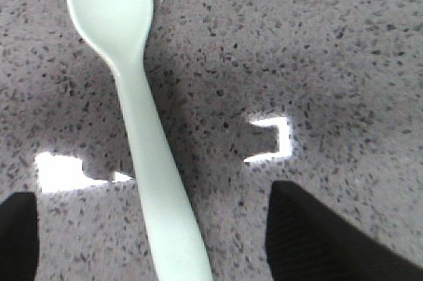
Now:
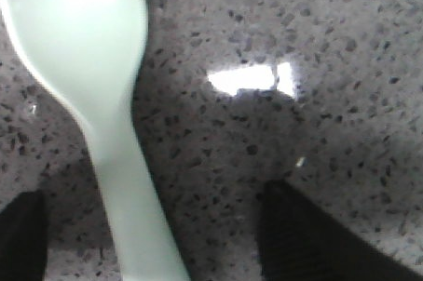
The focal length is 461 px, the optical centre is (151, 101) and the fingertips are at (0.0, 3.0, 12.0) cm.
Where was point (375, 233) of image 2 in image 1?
[303, 150]
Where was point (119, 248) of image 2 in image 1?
[132, 149]
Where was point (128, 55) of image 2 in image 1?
[141, 22]
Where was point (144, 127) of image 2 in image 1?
[151, 77]
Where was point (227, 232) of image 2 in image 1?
[205, 150]
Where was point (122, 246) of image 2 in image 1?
[134, 146]
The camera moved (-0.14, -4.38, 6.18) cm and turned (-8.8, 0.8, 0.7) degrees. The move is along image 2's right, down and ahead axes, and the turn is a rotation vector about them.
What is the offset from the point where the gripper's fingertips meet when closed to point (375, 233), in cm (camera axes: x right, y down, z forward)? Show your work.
In image 1: (303, 150)
Lens distortion: small
With the camera's turn undone = (303, 150) rotated by (8.8, -0.8, -0.7) degrees = (295, 77)
Disparity in y = 77 - 233 = -156 px
Pixels from centre = 77 - 101 = -24 px
Depth = (focal length · move down - pixels from centre · move ahead) / disparity = (461 · (-4.38) - (-24) · 6.18) / (-156) = (-2019.18 - (-148.32)) / (-156) = -1870.86 / (-156) = 12.0 cm
Right of the camera = (x - centre x) · depth / focal length = (375 - 151) · 12.0 / 461 = 5.8 cm
Down from the camera = (y - centre y) · depth / focal length = (233 - 101) · 12.0 / 461 = 3.4 cm
Offset = (right, down, depth) - fingertips = (5.8, 3.4, 12.0) - (0.0, 3.0, 12.0) = (5.8, 0.4, 0.0) cm
Between the fingers? no
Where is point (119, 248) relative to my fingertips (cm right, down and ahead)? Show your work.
In image 1: (132, 149)
Lens distortion: small
With the camera's turn undone = (132, 149) rotated by (8.8, -0.8, -0.7) degrees = (126, 78)
Disparity in y = 78 - 248 = -170 px
Pixels from centre = 78 - 101 = -23 px
Depth = (focal length · move down - pixels from centre · move ahead) / disparity = (461 · (-4.38) - (-23) · 6.18) / (-170) = (-2019.18 - (-142.14)) / (-170) = -1877.04 / (-170) = 11.0 cm
Right of the camera = (x - centre x) · depth / focal length = (119 - 151) · 11.0 / 461 = -0.8 cm
Down from the camera = (y - centre y) · depth / focal length = (248 - 101) · 11.0 / 461 = 3.5 cm
Offset = (right, down, depth) - fingertips = (-0.8, 3.5, 11.0) - (0.0, 3.0, 12.0) = (-0.8, 0.5, -1.0) cm
Between the fingers? yes
